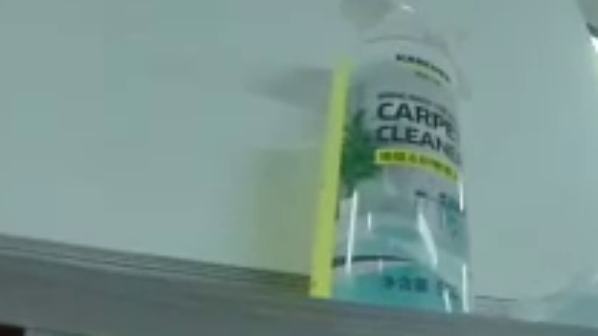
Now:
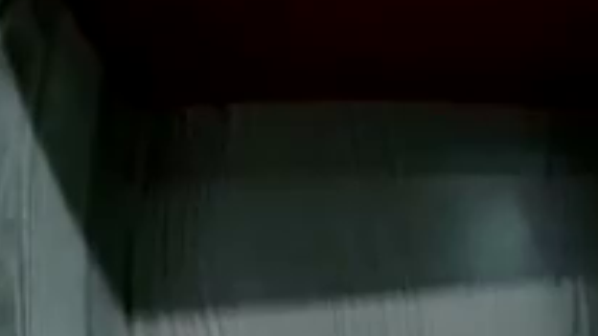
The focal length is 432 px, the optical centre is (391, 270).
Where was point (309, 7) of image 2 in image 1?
out of view
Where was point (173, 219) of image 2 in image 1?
out of view
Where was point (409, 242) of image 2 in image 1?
out of view
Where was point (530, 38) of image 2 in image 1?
out of view
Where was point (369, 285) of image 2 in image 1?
out of view
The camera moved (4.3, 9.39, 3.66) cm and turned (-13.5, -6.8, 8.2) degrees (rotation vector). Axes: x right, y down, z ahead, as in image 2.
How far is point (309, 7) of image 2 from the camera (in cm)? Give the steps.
Same point in image 1: out of view, so can't triangulate
Depth ≈ 12.1 cm
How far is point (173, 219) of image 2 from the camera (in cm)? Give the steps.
Same point in image 1: out of view, so can't triangulate
Depth ≈ 15.4 cm
